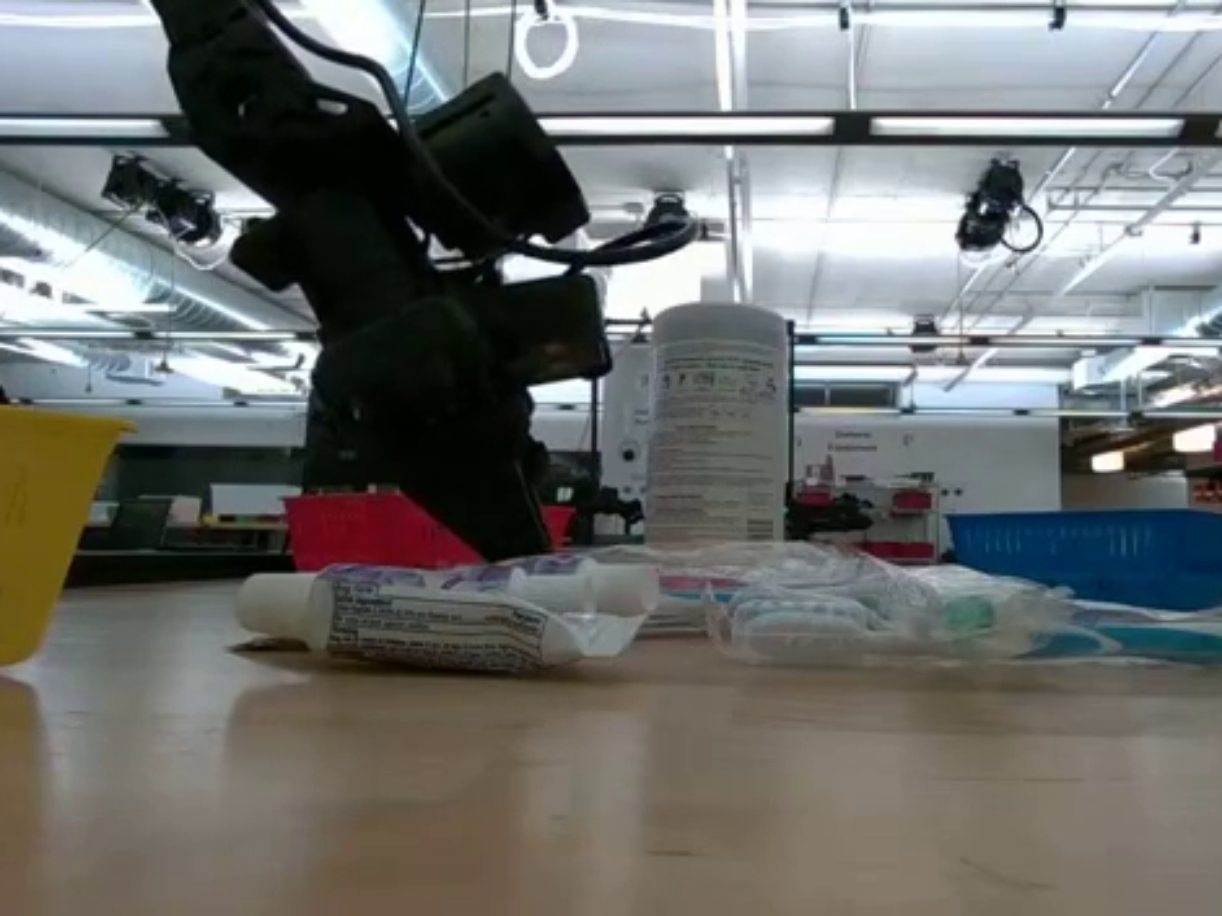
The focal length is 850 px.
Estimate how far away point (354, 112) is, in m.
0.359
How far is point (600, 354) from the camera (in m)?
0.388
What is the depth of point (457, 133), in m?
0.372
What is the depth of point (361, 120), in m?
0.359
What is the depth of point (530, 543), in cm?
33.8
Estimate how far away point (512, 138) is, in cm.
37.0
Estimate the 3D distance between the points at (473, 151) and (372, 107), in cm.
4.4
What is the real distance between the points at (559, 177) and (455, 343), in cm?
13.4
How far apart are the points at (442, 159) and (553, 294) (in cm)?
7.8
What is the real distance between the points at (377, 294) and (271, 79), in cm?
10.4
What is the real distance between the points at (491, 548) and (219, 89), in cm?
22.8
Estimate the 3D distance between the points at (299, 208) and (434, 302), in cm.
13.1
